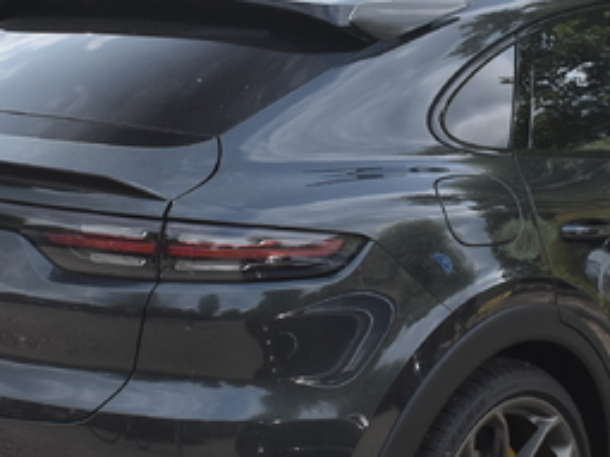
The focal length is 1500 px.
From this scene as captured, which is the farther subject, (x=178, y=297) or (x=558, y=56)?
(x=558, y=56)

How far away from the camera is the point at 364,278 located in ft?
9.96

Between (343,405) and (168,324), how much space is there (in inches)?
15.4

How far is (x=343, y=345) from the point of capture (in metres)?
3.00

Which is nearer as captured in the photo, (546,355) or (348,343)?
(348,343)

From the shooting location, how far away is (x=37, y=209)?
302 centimetres

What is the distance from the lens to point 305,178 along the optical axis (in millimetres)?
3089

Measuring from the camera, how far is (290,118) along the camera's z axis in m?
3.20

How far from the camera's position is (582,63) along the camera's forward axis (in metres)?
3.84

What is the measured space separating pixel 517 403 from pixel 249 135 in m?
0.91

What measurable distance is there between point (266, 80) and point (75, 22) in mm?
685

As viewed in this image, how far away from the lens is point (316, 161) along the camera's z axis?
123 inches

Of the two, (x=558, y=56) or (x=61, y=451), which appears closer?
(x=61, y=451)

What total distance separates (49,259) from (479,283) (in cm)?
93

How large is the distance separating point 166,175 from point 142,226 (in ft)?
0.40

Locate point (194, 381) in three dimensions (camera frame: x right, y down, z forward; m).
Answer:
(-0.21, 0.30, 2.92)

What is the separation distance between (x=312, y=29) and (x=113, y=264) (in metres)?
0.80

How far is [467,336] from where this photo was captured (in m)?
3.22

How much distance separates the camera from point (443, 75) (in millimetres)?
3459

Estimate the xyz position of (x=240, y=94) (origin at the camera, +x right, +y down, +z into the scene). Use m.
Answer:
(-0.14, -0.29, 3.23)

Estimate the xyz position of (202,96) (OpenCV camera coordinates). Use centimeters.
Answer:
(-22, -28, 323)
